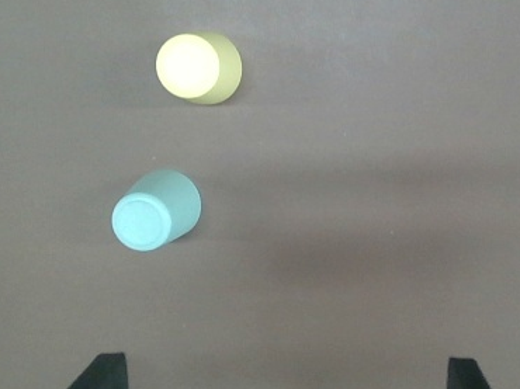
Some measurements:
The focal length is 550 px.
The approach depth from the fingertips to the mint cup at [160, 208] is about 0.339 m.
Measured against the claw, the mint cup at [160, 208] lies left.
